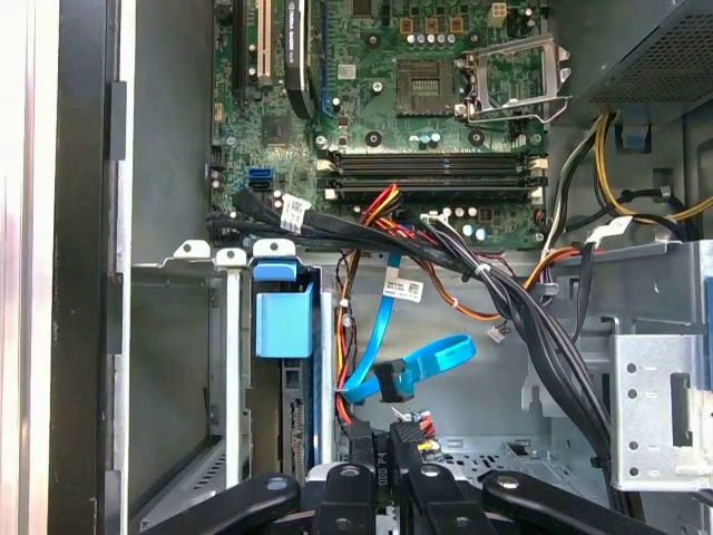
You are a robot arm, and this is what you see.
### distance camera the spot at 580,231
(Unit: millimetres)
About 327 mm.

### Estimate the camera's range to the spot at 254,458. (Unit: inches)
About 7.2 in.

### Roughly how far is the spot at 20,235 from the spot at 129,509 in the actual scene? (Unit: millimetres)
About 264 mm.

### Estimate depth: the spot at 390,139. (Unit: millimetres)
About 325 mm.

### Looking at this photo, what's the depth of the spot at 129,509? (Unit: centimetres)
About 19.3 cm.

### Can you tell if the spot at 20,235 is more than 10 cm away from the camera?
Yes.

